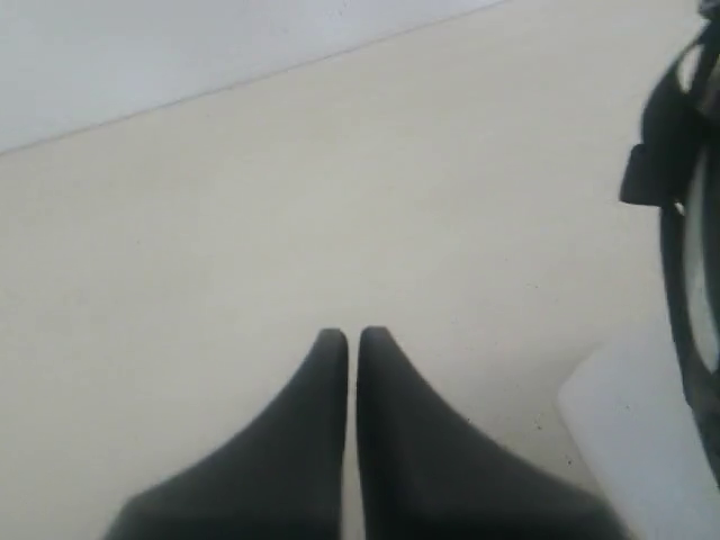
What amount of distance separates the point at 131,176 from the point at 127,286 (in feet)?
0.365

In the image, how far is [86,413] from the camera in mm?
432

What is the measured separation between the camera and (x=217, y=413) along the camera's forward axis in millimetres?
419

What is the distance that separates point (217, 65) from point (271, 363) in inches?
10.90

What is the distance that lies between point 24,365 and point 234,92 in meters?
0.303

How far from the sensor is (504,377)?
1.323 feet

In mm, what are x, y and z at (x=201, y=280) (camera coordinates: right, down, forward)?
(-131, 30, 467)

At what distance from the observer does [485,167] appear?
1.563 feet

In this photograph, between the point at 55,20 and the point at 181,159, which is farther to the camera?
the point at 181,159

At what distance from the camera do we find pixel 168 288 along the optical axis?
0.468 metres

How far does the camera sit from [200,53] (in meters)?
0.492

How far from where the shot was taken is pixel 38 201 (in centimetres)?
52.1

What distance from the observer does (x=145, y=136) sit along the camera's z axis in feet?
1.765

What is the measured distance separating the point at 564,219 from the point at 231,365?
0.288 m

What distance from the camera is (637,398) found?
0.386 m

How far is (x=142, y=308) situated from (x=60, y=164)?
0.602 ft

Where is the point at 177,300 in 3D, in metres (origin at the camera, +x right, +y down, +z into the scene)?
(-0.150, 0.046, 0.462)

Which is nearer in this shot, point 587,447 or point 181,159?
point 587,447

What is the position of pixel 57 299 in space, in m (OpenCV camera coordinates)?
(-0.255, 0.046, 0.476)
